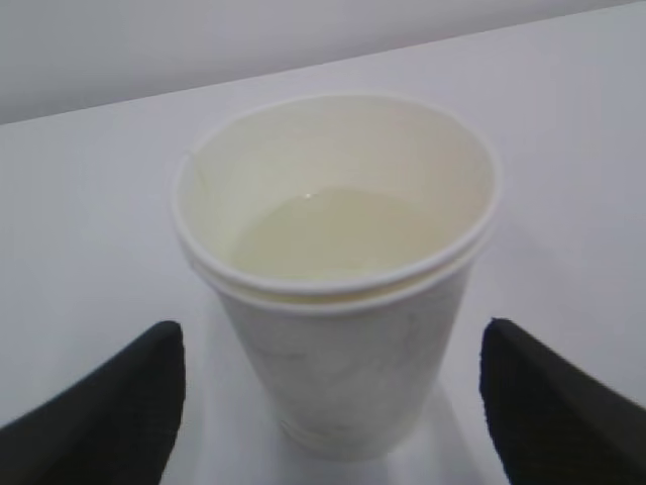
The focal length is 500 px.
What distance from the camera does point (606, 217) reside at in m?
0.214

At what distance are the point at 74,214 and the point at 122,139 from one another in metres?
0.075

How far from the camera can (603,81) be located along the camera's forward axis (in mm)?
308

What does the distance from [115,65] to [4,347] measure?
24.9 centimetres

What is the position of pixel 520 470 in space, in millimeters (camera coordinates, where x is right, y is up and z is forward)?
(39, -48, 99)

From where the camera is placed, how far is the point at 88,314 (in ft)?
0.650

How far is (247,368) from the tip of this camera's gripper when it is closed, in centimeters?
6.1

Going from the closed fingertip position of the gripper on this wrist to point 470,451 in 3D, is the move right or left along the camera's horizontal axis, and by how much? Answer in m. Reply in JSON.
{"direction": "right", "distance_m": 0.040}

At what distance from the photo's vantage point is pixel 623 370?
15.8cm

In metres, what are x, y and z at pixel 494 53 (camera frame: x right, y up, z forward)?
(0.122, 0.123, 0.357)

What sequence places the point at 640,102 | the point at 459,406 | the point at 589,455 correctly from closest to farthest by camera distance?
the point at 589,455, the point at 459,406, the point at 640,102

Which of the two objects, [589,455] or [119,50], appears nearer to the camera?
[589,455]

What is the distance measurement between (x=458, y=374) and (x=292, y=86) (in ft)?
0.808

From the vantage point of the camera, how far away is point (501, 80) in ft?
1.057

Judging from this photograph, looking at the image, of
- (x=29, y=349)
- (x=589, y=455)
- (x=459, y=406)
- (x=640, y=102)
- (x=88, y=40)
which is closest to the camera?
(x=589, y=455)

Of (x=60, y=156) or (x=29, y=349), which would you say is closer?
(x=29, y=349)

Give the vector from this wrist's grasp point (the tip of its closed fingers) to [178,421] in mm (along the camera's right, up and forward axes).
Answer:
(-36, -14, -5)

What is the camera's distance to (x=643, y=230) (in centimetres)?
20.6

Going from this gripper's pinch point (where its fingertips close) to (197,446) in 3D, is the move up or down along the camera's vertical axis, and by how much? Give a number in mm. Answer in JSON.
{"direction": "down", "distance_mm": 35}

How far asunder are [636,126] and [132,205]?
0.876ft

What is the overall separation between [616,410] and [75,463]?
8.2cm

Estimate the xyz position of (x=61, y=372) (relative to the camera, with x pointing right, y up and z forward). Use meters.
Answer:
(-0.093, -0.052, 0.178)

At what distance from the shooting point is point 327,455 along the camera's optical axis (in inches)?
5.77

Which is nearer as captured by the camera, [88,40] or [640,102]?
[640,102]

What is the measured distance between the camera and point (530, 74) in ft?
1.064

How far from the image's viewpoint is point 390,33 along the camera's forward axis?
0.402 meters

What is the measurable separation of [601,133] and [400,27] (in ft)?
0.641
